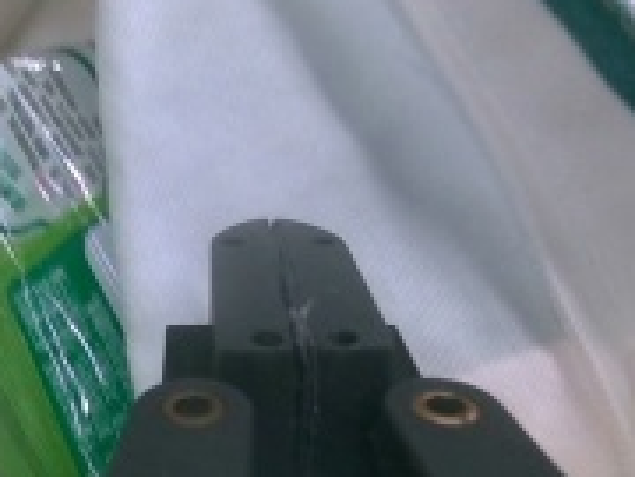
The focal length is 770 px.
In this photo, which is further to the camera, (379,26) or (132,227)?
(379,26)

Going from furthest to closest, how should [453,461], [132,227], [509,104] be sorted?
[509,104] → [132,227] → [453,461]

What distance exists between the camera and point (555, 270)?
13.2cm

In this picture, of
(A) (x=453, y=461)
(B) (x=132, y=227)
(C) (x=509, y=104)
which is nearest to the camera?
(A) (x=453, y=461)

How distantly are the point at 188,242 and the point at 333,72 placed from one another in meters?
0.04

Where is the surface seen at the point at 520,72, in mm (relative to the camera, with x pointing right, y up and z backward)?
(32, 26, -128)

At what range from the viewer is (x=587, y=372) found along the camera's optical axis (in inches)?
4.40

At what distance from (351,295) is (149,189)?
3.8cm

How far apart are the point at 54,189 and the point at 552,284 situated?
0.08m

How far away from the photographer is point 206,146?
116 millimetres

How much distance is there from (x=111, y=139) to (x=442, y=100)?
0.188ft

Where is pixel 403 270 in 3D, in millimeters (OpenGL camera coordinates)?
(13, -5, -125)

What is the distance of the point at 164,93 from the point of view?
0.370 feet

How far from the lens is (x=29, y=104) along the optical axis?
127 mm

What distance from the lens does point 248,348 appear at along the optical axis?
7.8 centimetres

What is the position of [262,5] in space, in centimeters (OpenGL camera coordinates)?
(-1.0, 4.0, -13.2)

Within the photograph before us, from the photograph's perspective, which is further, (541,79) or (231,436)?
(541,79)

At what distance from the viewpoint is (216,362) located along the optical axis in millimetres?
78

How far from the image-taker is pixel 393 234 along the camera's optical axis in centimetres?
12.7

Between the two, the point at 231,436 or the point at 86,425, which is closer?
the point at 231,436

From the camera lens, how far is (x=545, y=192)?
0.13 m

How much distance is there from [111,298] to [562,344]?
6.8 centimetres
